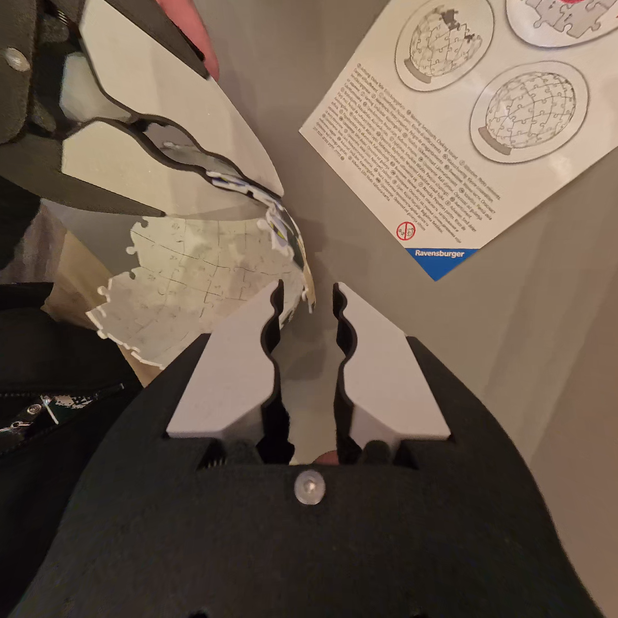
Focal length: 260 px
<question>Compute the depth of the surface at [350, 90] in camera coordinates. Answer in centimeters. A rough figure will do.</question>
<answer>18</answer>
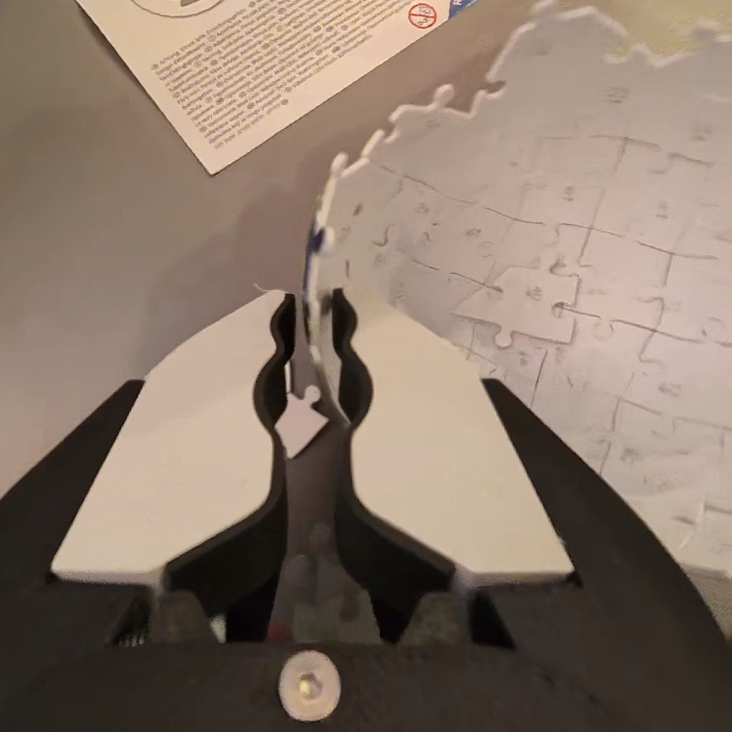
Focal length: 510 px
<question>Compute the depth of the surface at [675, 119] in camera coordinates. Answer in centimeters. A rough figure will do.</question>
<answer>13</answer>
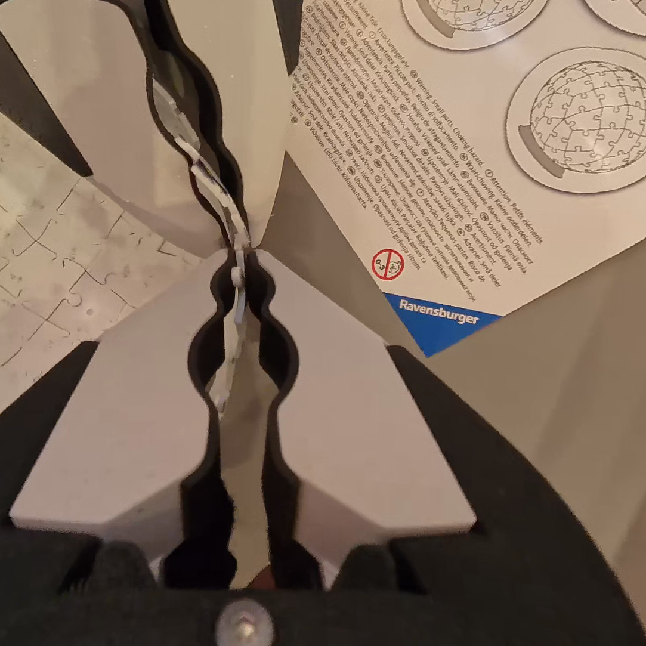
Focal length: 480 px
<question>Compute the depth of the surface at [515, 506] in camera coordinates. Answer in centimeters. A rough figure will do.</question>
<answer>7</answer>
